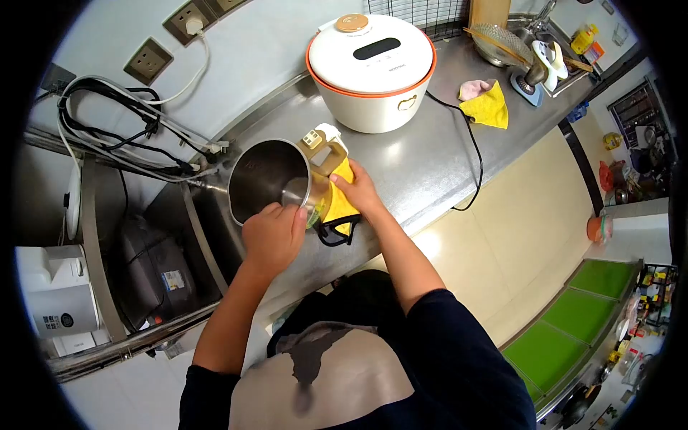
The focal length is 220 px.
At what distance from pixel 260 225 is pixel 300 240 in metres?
0.06

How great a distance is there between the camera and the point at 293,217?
30.8 cm

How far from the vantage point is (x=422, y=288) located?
1.109ft

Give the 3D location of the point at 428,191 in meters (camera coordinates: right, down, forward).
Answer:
(0.194, -0.063, 0.528)

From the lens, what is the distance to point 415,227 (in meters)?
0.53

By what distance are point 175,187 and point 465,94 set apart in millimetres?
888

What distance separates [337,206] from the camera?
0.47 meters

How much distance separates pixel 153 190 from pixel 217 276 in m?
0.39

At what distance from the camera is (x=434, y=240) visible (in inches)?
48.75

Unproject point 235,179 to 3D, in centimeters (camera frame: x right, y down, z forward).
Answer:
(-23.8, -7.7, 40.9)

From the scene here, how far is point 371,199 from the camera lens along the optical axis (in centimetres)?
42.5

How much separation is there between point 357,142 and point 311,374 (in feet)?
1.74

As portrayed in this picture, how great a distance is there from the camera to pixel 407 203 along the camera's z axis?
535 mm

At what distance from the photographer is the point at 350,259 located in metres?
0.54

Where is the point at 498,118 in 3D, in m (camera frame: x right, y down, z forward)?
(0.442, -0.294, 0.500)

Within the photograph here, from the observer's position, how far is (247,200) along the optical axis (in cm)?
43.7
